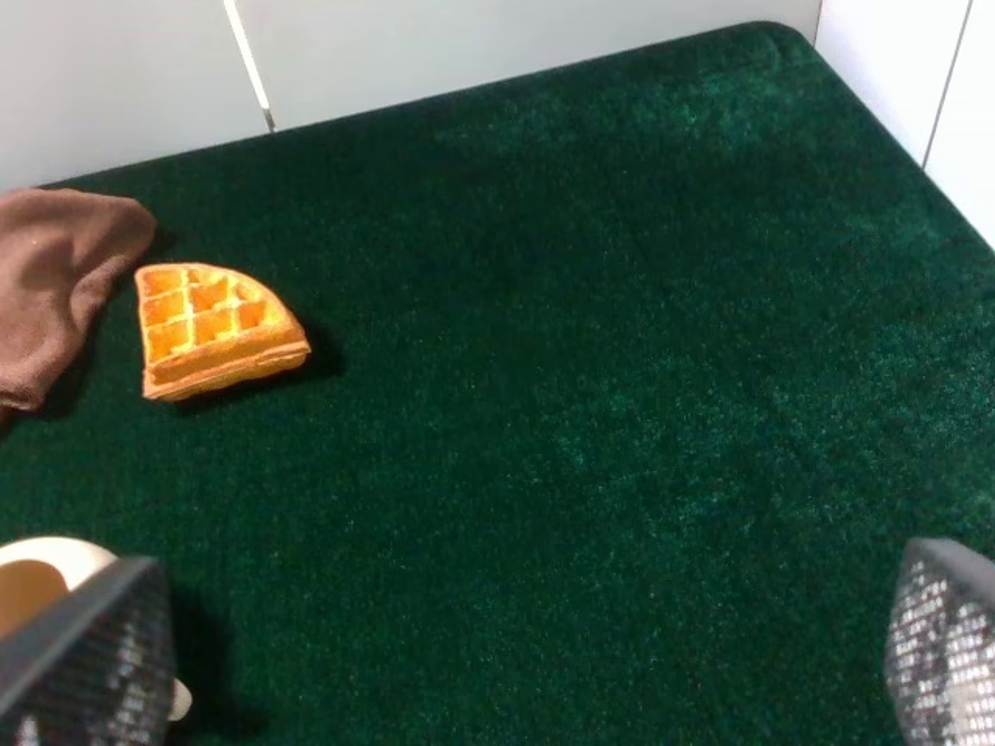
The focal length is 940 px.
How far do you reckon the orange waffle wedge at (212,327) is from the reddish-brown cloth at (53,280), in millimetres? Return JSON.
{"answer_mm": 119}
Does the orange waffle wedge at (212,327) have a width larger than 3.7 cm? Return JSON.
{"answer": true}
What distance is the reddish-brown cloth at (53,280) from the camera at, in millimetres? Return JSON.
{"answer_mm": 543}
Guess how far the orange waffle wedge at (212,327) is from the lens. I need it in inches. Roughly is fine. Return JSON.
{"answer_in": 19}
